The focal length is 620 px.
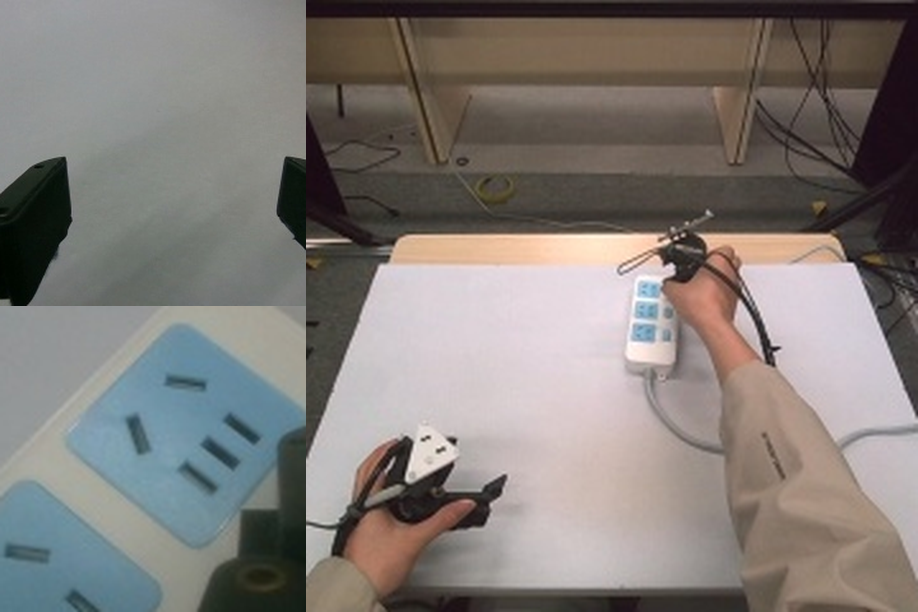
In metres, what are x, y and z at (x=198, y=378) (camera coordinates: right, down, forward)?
(0.009, -0.016, 0.122)

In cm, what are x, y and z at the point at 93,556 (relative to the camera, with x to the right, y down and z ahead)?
(-1.0, 1.7, 11.3)

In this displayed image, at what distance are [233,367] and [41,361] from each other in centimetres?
5.9

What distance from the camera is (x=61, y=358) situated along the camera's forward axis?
0.530ft

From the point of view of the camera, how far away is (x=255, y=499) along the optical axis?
113mm

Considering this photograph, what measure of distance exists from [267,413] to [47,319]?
73 millimetres

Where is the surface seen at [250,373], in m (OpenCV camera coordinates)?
(0.019, -0.017, 0.122)

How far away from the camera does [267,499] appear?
11.1 centimetres

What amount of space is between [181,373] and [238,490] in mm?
26

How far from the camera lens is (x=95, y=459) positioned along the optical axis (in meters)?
0.119

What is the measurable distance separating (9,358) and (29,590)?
70 millimetres

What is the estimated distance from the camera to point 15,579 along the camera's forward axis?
0.114 metres

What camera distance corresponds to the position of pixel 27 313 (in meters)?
0.167

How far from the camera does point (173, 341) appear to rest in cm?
12.6

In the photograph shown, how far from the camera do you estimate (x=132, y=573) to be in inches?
4.39

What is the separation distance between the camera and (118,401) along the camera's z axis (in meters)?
0.122
